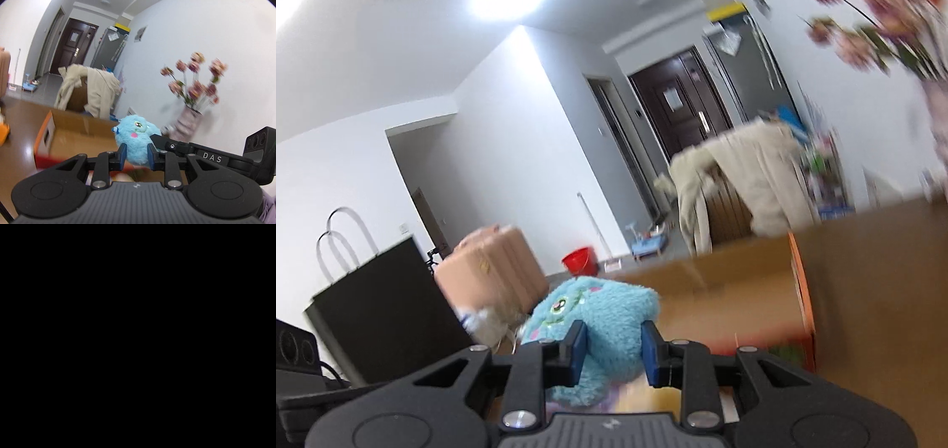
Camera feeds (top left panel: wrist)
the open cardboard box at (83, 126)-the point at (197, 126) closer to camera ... the open cardboard box at (83, 126)
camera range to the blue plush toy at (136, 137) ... 0.15 meters
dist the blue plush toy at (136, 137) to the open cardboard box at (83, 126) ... 0.38 meters
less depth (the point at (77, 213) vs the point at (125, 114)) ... the point at (77, 213)
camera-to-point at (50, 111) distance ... 0.38 meters
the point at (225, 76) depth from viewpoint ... 0.62 meters
